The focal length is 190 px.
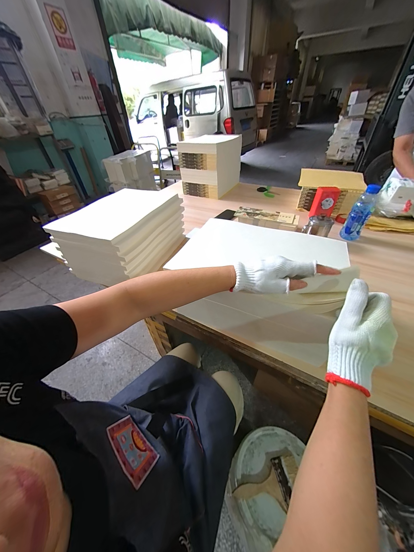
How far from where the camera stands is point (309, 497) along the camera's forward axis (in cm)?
21.3

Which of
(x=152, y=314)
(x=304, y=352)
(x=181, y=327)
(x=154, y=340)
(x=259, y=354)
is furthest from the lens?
(x=154, y=340)

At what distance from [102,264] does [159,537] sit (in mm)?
554

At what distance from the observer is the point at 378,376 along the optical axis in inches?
15.89

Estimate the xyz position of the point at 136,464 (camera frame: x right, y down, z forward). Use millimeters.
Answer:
(-98, 262, 260)

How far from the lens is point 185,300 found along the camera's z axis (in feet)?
1.188

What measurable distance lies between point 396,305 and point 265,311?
1.491ft

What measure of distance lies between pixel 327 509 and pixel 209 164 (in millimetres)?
1225

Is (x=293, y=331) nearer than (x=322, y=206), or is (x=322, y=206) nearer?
(x=293, y=331)

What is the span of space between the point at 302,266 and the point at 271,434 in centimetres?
61.7

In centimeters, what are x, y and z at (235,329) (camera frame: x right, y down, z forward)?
(7.1, 13.5, 47.1)

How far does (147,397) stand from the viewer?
1.693ft

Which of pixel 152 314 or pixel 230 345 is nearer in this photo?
pixel 152 314

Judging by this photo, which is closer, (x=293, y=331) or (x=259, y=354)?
(x=293, y=331)

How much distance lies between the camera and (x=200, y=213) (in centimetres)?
105.3

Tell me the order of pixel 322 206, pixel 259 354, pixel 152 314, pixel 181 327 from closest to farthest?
pixel 152 314 < pixel 259 354 < pixel 181 327 < pixel 322 206

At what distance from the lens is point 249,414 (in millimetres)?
1020

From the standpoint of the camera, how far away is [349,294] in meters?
0.275

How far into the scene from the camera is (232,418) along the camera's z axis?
507 millimetres

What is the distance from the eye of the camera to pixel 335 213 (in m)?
0.945

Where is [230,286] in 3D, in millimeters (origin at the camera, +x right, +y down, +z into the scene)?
(43, 19, 341)

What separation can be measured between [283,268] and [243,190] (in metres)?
1.116

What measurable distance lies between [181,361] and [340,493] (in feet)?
1.545
